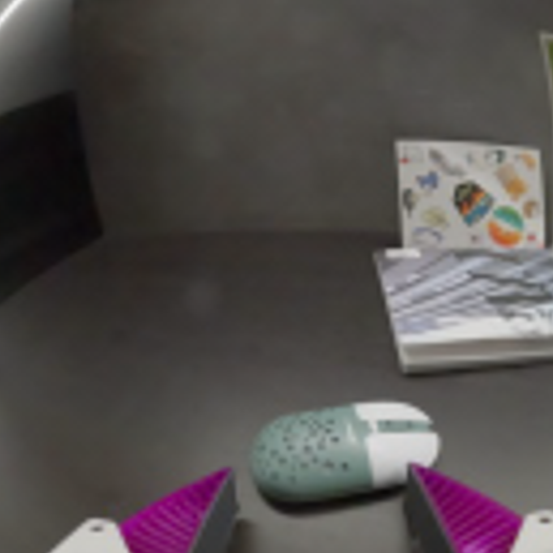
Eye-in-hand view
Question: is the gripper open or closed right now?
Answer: it's open, with a wide gap between the two fingers.

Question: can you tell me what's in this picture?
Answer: a gripper with magenta pads is reaching towards a rounded green and white object with dark specks on a dark grey surface, with a thick book-like item and an illustrated card behind it on the right.

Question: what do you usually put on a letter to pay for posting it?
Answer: a postage stamp

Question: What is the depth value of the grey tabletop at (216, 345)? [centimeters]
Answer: 34.2 centimeters

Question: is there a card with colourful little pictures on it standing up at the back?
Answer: yes, there's a white card with small colourful pictures propped up on the right.

